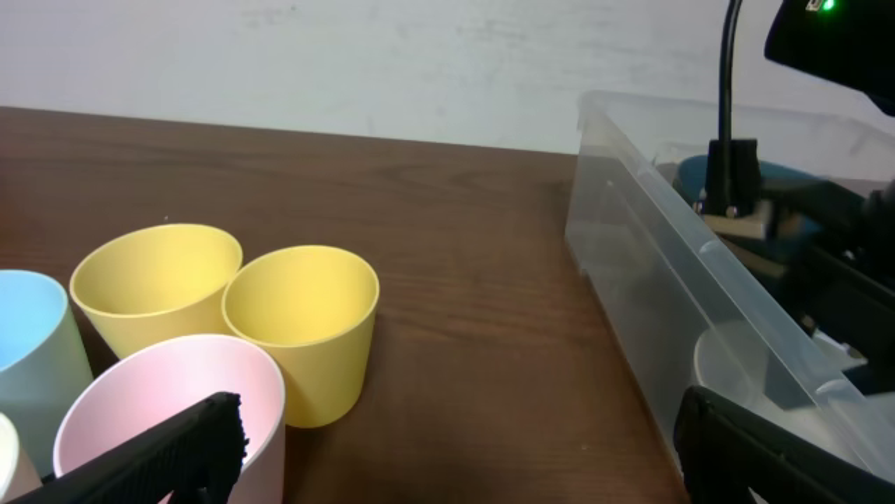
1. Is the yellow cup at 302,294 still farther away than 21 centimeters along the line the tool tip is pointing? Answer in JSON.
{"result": false}
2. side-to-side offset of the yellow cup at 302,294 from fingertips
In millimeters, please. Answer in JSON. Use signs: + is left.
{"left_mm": 89}
